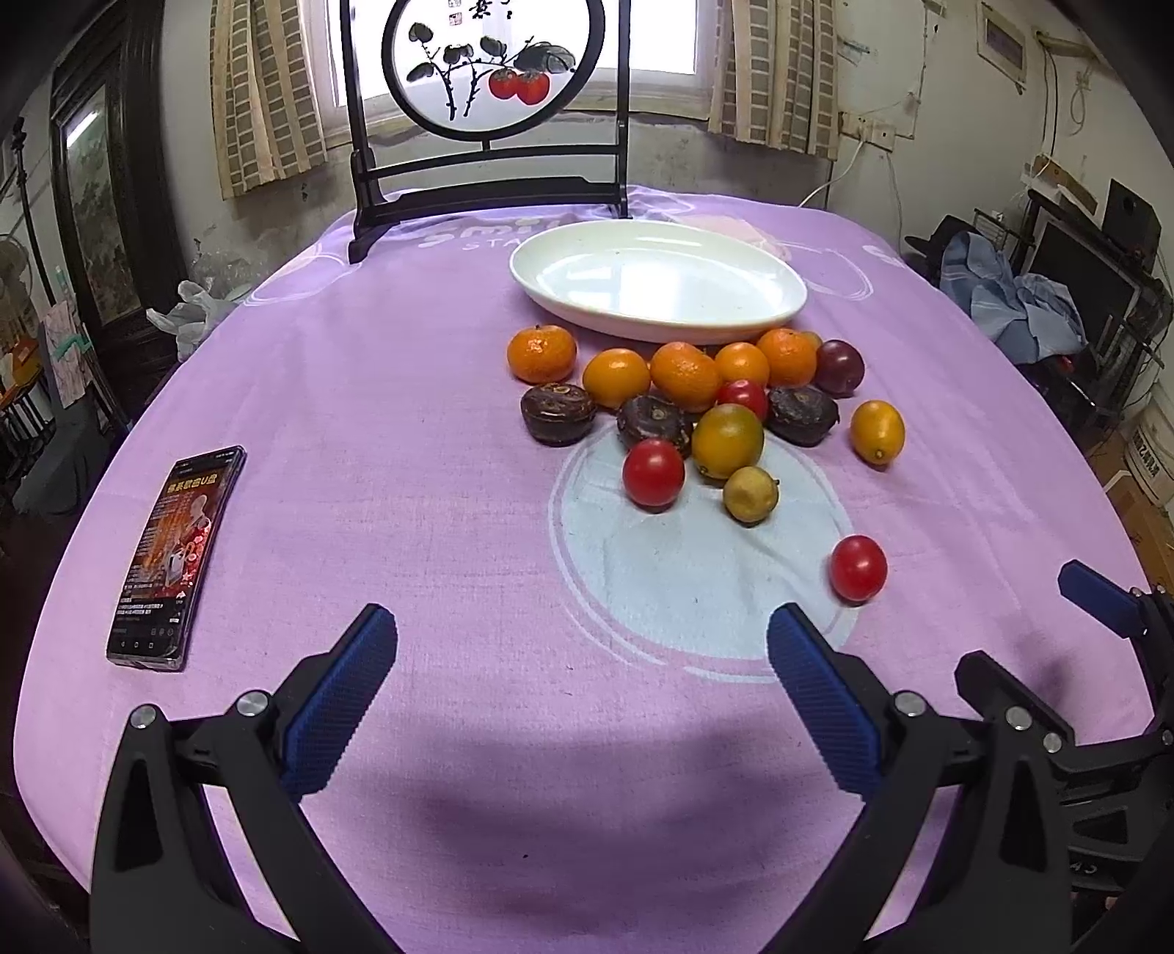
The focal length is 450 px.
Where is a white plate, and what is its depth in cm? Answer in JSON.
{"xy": [637, 279], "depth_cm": 38.0}
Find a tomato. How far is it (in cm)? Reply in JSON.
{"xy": [654, 468], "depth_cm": 20.5}
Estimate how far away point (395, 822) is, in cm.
12.1
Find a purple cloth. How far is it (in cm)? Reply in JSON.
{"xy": [540, 783], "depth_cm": 13.6}
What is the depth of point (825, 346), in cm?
27.6
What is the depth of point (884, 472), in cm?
23.2
